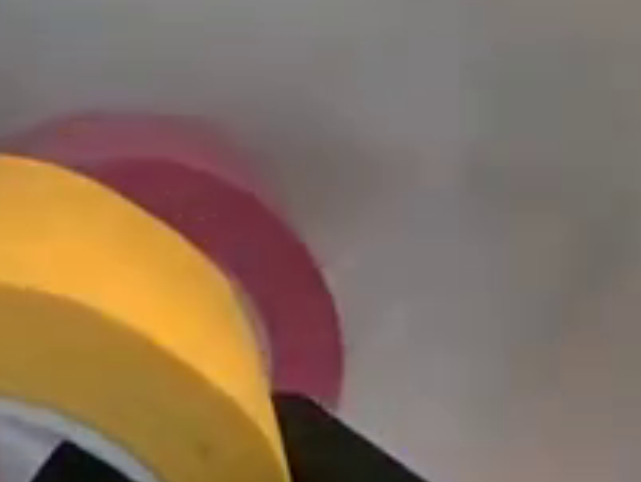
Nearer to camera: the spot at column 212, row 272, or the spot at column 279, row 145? The spot at column 212, row 272
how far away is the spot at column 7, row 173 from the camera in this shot 3.3 inches
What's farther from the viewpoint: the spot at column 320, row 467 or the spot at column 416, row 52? The spot at column 416, row 52
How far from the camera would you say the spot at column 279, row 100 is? 5.6 inches
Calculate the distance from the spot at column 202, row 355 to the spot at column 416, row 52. 3.0 inches
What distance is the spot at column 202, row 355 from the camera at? 3.1 inches
